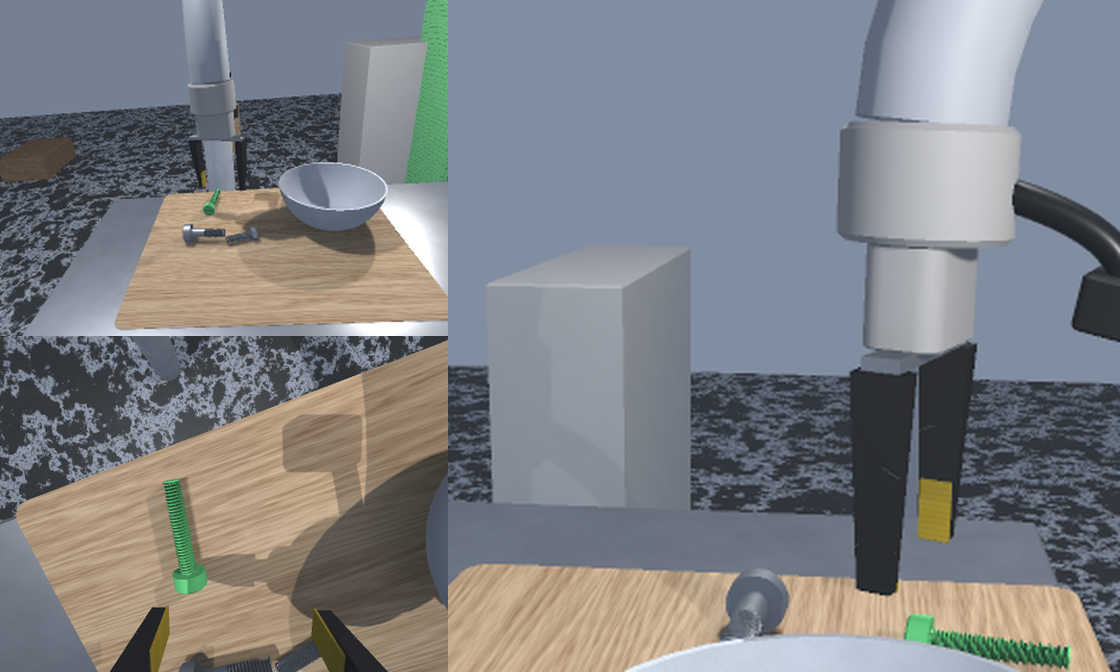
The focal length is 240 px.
[INFO] the bolt at (299, 659) z distance from camera: 7.1 inches.
[INFO] additional distance pixel (66, 467) beyond pixel (147, 560): 29.0 inches.
[INFO] range delta pixel (71, 347) minus pixel (215, 531): 26.0 inches.
[INFO] depth reading for pixel (447, 366): 6.1 inches.
[INFO] lens-to-pixel (43, 562) distance: 6.7 inches.
